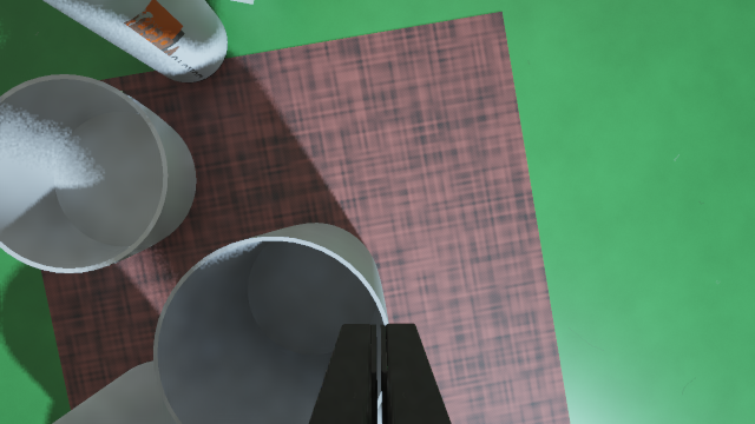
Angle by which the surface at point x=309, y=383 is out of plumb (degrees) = 1
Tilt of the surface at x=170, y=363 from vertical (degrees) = 0
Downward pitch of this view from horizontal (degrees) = 88
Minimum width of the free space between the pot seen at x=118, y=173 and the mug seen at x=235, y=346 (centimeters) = 4.8
